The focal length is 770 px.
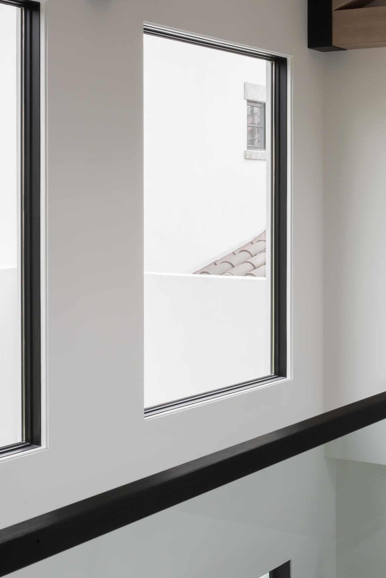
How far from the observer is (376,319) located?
4.95 meters

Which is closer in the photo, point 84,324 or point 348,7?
point 84,324

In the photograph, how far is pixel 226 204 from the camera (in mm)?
4544

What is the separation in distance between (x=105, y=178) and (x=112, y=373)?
928 millimetres

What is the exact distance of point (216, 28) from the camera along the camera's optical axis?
165 inches

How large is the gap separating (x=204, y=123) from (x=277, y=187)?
2.45 feet

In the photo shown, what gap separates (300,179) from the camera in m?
4.88

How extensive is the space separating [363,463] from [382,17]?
3.55 meters

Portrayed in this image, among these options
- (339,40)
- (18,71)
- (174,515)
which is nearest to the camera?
(174,515)

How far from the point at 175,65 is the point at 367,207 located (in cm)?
162

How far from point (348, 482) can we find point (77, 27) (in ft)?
8.37

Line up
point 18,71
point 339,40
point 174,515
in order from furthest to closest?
point 339,40 > point 18,71 > point 174,515

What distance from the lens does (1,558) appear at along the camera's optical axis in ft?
2.69

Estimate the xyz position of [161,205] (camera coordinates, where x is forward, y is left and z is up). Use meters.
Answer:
(4.06, 0.17, 0.44)

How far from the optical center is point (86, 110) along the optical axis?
3.49 m

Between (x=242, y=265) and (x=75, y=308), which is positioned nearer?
(x=75, y=308)

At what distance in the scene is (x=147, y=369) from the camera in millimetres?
4015

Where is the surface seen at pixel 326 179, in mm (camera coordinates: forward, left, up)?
(5079, -891, 734)

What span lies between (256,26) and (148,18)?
0.93 meters

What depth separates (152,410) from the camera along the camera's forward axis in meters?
4.01

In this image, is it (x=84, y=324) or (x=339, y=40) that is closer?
(x=84, y=324)

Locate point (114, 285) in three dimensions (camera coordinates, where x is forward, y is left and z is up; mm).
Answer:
(3663, 372, 16)

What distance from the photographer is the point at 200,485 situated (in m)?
1.11
